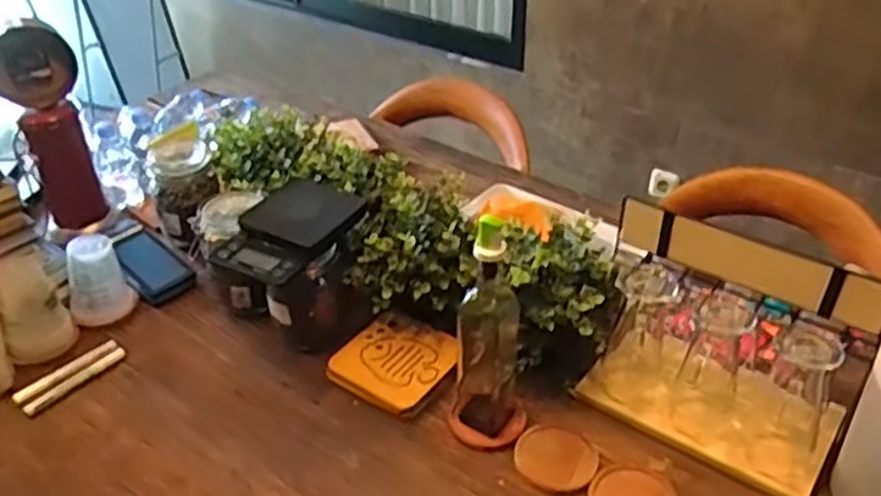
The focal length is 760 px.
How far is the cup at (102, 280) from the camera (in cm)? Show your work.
Opposite edges: (98, 233), (98, 326)
Actual size ≈ 13.8 cm
Apparent size = 326 − 233 = 93 px
Distance from the camera = focal length × actual size / apparent size = 760 × 13.8 / 93 = 112.8 cm
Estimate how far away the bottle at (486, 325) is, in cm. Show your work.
Opposite edges: (495, 216), (485, 437)
Actual size ≈ 25.7 cm
Apparent size = √((495 − 485)² + (437 − 216)²) = 221 px
Distance from the camera = focal length × actual size / apparent size = 760 × 25.7 / 221 = 88.4 cm
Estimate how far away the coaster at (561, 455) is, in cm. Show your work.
Opposite edges: (513, 458), (599, 458)
Actual size ≈ 10.5 cm
Apparent size = 599 − 513 = 86 px
Distance from the camera = focal length × actual size / apparent size = 760 × 10.5 / 86 = 92.8 cm
